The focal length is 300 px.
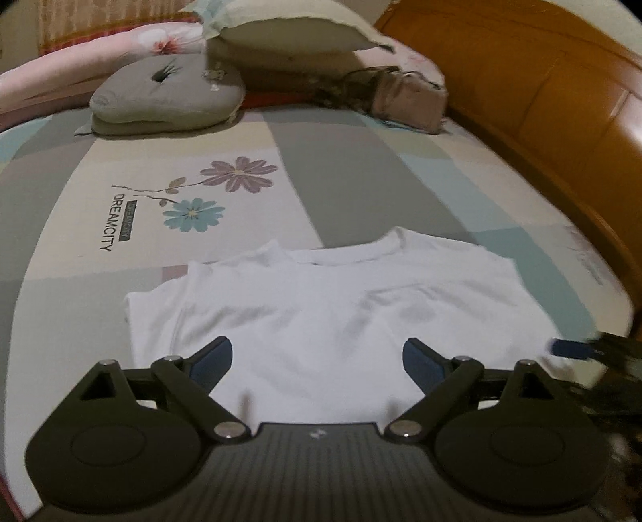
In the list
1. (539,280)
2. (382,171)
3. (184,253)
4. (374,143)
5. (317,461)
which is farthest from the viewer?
(374,143)

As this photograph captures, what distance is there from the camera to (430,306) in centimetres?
27.9

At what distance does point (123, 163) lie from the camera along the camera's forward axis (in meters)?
0.372

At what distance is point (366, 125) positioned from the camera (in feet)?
2.075

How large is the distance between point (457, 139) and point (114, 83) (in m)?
0.897

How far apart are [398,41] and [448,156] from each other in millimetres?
1039

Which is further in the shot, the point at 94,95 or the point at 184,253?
the point at 94,95

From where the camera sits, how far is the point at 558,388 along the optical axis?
0.064 metres

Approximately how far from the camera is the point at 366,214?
1.263 feet

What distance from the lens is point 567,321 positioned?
32.7cm

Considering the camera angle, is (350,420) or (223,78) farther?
(223,78)

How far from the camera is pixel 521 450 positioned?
4.5 centimetres

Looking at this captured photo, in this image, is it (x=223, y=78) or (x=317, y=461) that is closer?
(x=317, y=461)

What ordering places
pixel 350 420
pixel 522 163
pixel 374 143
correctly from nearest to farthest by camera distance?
1. pixel 350 420
2. pixel 374 143
3. pixel 522 163

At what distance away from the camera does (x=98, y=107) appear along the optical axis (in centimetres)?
37.0

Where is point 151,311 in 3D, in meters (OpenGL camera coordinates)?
(-0.131, -0.032, -0.209)

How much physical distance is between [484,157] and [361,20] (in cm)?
50.2

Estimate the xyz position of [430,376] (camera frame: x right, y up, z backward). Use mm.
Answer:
(45, -42, -109)

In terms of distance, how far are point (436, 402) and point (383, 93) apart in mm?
792

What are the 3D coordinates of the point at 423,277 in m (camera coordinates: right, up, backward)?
(0.112, -0.007, -0.304)

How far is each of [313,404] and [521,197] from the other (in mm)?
684

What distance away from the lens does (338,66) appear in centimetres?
68.3

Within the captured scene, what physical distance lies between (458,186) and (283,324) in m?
0.462
